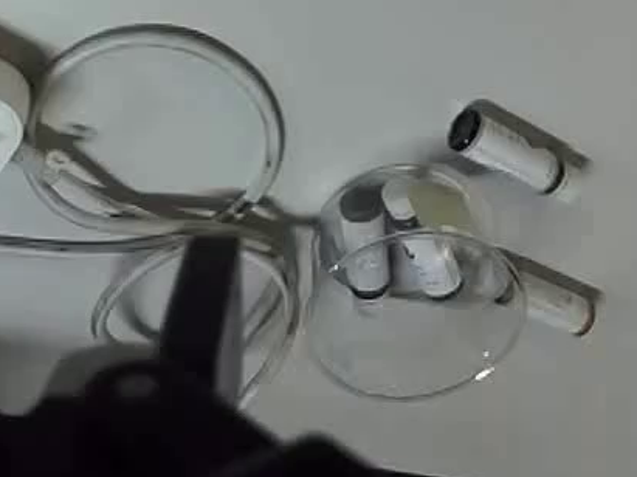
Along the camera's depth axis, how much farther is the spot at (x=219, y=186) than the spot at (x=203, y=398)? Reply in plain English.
Along the optical axis, the spot at (x=219, y=186) is offset behind the spot at (x=203, y=398) by 21.2 inches.

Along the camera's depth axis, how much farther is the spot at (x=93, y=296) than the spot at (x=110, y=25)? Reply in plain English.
Along the optical axis, the spot at (x=93, y=296) is offset behind the spot at (x=110, y=25) by 4.8 inches.

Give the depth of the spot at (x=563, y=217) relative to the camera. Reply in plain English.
The distance between the camera and the spot at (x=563, y=217) comes out to 27.5 inches.

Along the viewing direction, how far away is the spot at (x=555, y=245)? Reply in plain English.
The picture puts the spot at (x=555, y=245) at a depth of 28.0 inches.

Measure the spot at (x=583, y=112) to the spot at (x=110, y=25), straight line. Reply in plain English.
The vector from the spot at (x=583, y=112) to the spot at (x=110, y=25) has a length of 10.7 inches.

